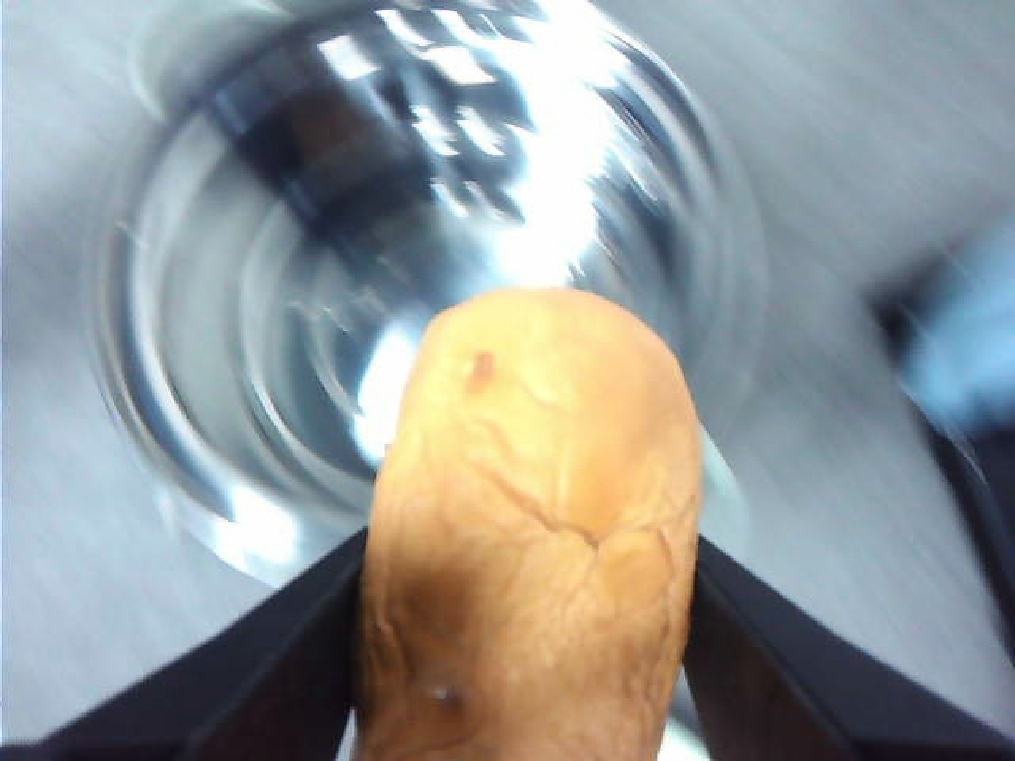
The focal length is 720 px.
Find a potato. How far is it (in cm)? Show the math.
Location: (533, 539)
Edges: (372, 522), (695, 529)
Size in the image = √((695 − 372)² + (529 − 522)²) = 323 px
Physical size ≈ 4.7 cm
Distance = focal length × physical size ÷ size in the image = 720 × 4.7 ÷ 323 = 10.5 cm
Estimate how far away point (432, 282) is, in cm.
37.1
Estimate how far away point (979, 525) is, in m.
0.362
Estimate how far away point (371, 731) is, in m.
0.094
